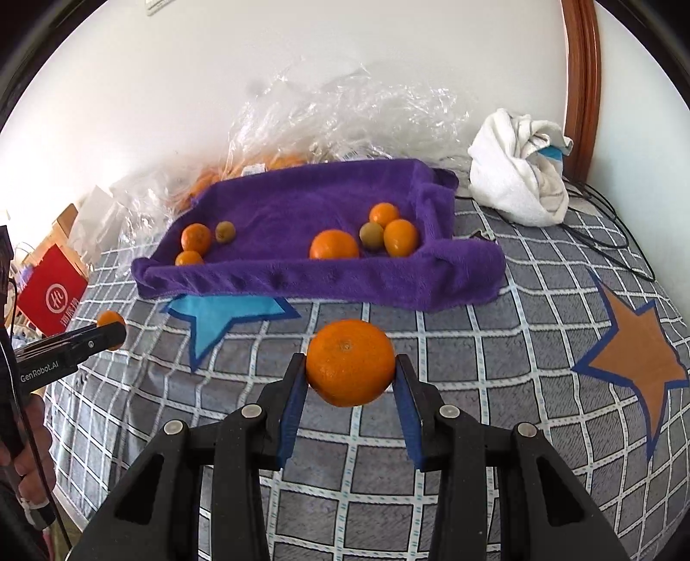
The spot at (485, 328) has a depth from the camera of 18.2 cm.
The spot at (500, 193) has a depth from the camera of 24.1 cm.
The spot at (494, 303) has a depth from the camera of 19.5 cm.
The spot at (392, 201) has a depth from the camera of 30.3 cm.
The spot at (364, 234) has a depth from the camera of 24.5 cm.
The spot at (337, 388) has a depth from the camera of 10.1 cm.
